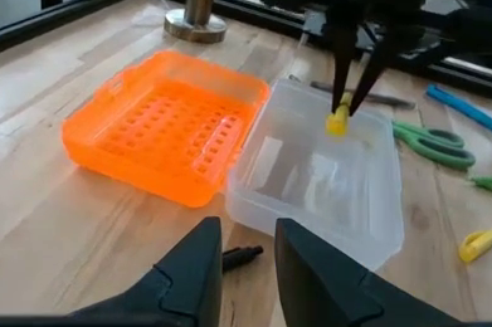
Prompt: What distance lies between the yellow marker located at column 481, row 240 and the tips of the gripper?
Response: 0.322m

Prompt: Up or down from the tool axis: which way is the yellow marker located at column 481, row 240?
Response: down

